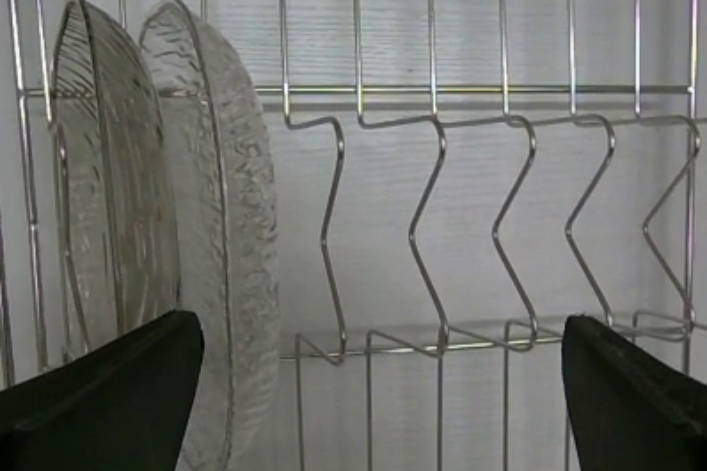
(1) What lateral offset separates the dish rack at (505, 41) from the gripper's fingertips? (in meters) No need to be exact.
Solution: My estimate is 0.05 m to the right.
(2) tcp to the dish rack along the approach axis, how far
(in meters) No need to be exact.
Solution: Looks like 0.19 m.
